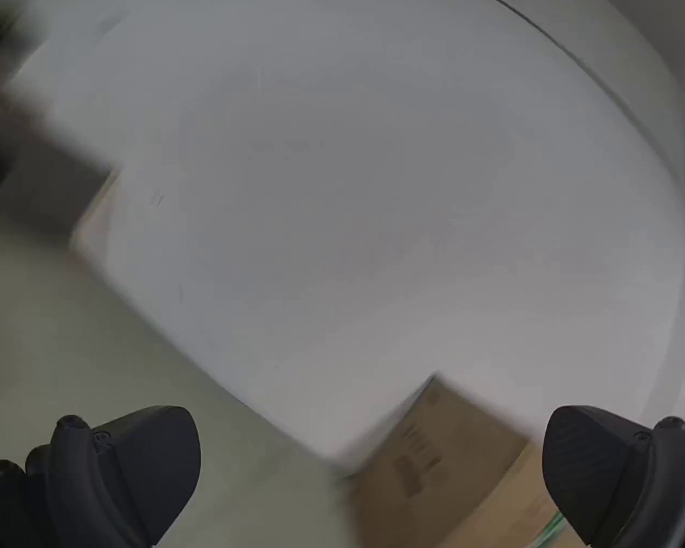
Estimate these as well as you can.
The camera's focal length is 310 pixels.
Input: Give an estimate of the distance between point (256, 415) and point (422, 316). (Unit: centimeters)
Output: 70.0 centimeters
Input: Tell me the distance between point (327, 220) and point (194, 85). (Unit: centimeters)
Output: 90.3 centimeters
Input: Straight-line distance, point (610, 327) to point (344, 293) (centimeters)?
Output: 132.9 centimeters
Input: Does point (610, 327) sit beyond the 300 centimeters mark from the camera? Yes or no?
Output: no
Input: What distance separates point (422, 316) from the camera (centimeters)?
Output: 109.3 centimeters
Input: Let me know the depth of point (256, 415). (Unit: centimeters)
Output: 100.8 centimeters
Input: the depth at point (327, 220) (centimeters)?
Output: 110.3 centimeters
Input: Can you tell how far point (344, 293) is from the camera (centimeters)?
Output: 108.1 centimeters
